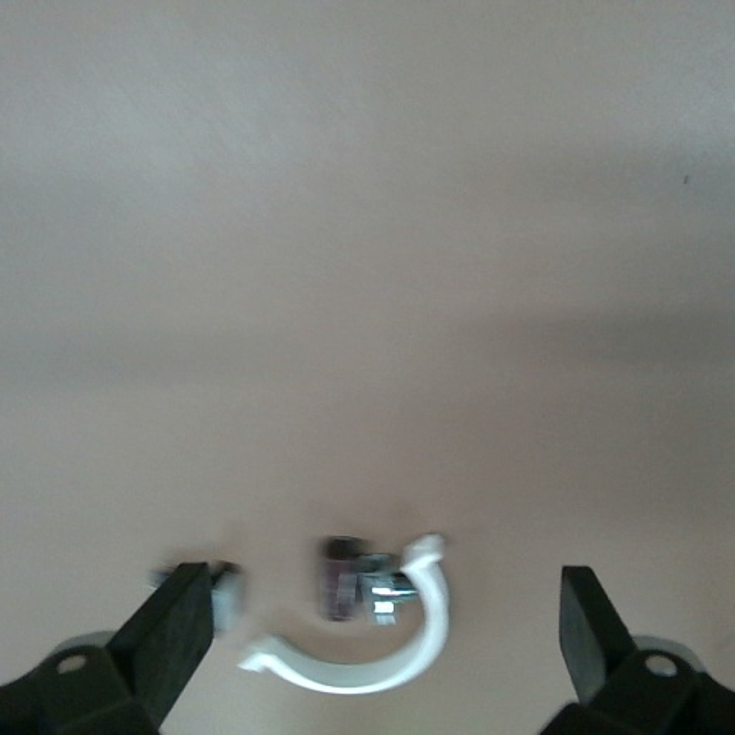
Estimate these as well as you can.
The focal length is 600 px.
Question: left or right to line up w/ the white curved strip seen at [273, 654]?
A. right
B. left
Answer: B

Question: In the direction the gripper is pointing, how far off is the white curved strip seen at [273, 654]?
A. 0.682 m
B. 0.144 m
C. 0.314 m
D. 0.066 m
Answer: C

